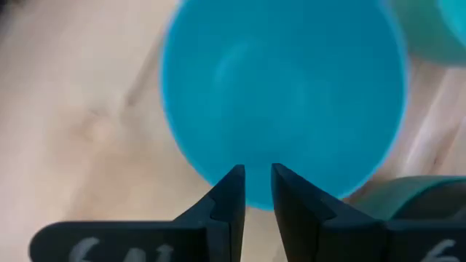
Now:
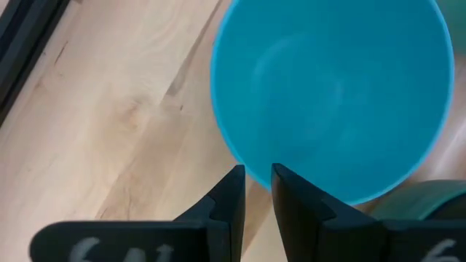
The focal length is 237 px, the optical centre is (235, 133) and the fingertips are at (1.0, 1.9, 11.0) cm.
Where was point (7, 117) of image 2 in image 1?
out of view
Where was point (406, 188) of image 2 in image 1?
[380, 187]
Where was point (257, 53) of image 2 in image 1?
[213, 58]
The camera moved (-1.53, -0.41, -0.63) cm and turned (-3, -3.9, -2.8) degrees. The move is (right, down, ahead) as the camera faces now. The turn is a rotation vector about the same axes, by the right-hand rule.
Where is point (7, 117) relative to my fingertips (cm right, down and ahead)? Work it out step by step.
Same point in image 1: out of view, so can't triangulate
Estimated depth ≈ 18.1 cm
Right of the camera ≈ -17.7 cm
Down from the camera ≈ -1.2 cm
From the fingertips = (right, down, depth) - fingertips = (-17.7, -1.2, 18.1) - (1.0, 1.9, 11.0) = (-18.7, -3.1, 7.1) cm
Between the fingers? no
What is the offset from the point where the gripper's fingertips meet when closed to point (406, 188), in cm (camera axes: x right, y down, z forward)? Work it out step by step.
Same point in image 1: (380, 187)
Lens distortion: small
Corrected for the turn = (380, 187) rotated by (3, 3.9, 2.8) degrees = (399, 184)
Shift in x = 399 - 406 = -7 px, too small to triangulate
Estimated depth ≈ 22.2 cm
Right of the camera ≈ 16.3 cm
Down from the camera ≈ 5.3 cm
From the fingertips = (right, down, depth) - fingertips = (16.3, 5.3, 22.2) - (1.0, 1.9, 11.0) = (15.3, 3.4, 11.2) cm
Between the fingers? no
